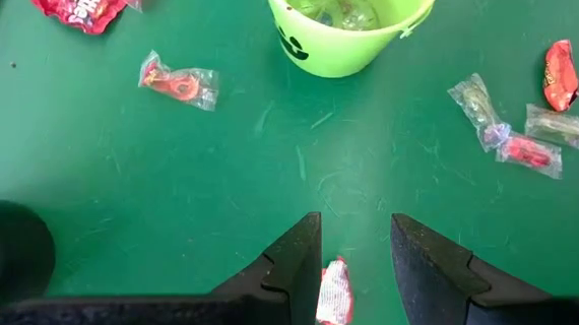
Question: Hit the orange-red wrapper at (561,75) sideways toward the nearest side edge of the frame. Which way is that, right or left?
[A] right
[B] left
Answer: [A] right

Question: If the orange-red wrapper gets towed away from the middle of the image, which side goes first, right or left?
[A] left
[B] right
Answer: [B] right

